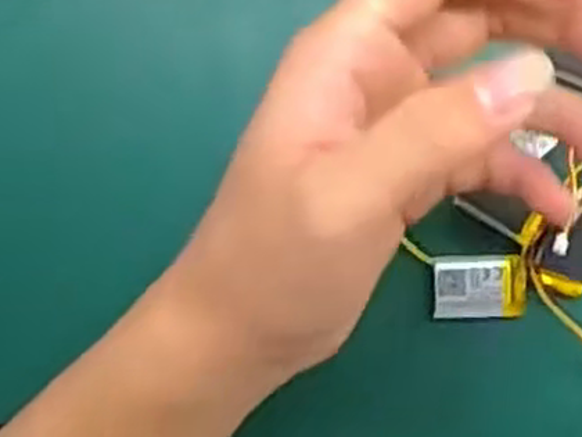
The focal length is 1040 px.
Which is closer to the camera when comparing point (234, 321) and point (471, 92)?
point (471, 92)

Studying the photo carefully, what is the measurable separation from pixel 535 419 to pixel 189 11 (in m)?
0.191

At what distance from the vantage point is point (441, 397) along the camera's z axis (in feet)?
1.187

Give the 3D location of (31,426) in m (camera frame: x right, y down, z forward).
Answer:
(-0.071, 0.058, 0.303)

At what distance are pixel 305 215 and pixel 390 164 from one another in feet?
0.074

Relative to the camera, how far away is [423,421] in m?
0.362

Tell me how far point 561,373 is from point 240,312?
0.150 m

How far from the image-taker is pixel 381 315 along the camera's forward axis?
0.353 meters

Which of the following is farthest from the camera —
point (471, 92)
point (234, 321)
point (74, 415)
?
point (74, 415)

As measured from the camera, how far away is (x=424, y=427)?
36.3 cm

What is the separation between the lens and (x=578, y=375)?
36.0 centimetres

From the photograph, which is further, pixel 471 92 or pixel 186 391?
pixel 186 391

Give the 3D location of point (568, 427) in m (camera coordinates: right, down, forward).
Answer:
(0.100, 0.076, 0.362)

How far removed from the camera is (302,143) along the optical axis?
253 mm

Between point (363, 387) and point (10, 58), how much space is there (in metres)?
0.167

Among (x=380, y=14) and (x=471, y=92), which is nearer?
(x=471, y=92)

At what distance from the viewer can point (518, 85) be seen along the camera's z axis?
9.45 inches

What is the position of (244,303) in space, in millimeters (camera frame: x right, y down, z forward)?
(-11, 21, 260)

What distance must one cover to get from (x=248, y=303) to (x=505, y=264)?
0.123 metres

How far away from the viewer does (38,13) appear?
0.385 m

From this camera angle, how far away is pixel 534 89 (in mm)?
241

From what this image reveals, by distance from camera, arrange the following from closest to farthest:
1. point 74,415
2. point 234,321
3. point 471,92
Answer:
point 471,92, point 234,321, point 74,415

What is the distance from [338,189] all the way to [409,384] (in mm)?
139
